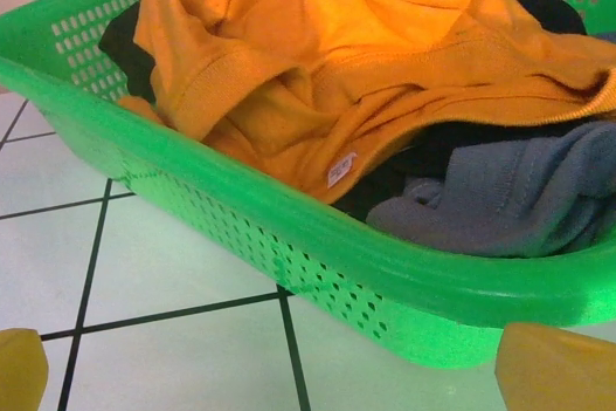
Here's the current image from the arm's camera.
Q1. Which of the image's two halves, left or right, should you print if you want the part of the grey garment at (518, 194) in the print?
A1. Right

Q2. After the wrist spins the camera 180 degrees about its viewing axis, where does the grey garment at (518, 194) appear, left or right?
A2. Left

